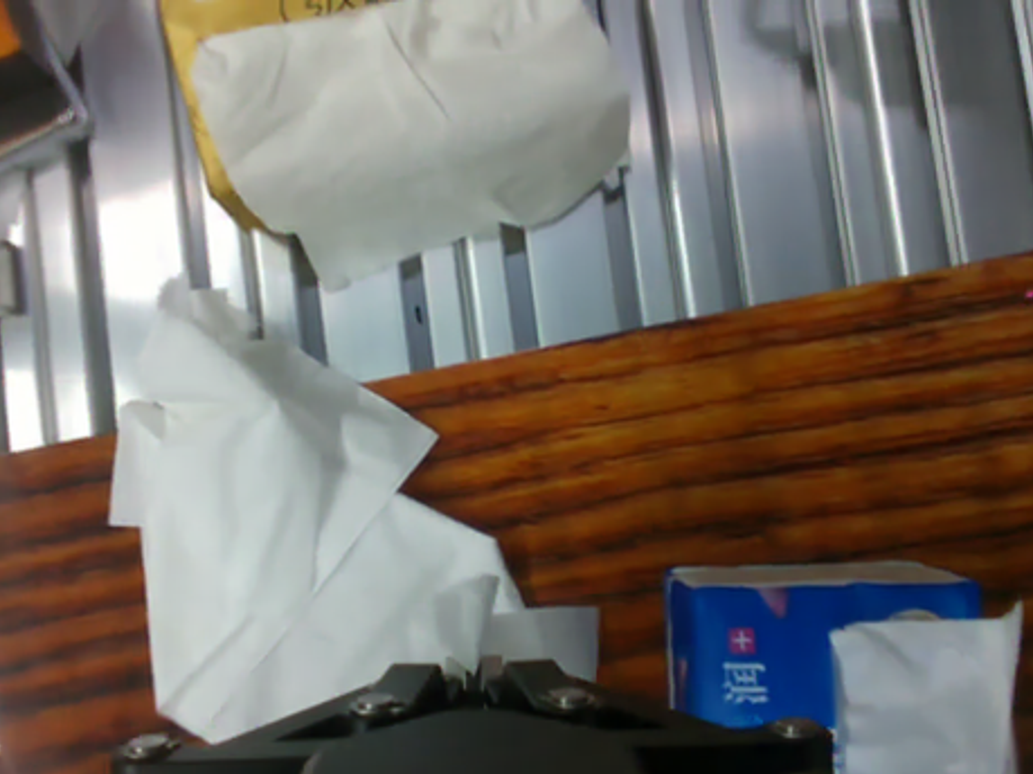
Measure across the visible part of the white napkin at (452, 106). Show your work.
Physical size ≈ 12.8 cm
Edges: (230, 178), (611, 55)
Size in the image = sqrt((611 - 230)^2 + (178 - 55)^2) = 400 px
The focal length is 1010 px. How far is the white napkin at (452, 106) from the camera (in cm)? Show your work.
Distance from the camera = focal length * physical size / size in the image = 1010 * 12.8 / 400 = 32.3 cm
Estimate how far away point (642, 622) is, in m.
0.368
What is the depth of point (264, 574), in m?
0.355
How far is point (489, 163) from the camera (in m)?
0.337
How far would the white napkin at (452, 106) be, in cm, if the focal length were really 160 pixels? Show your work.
Distance from the camera = focal length * physical size / size in the image = 160 * 12.8 / 400 = 5.1 cm
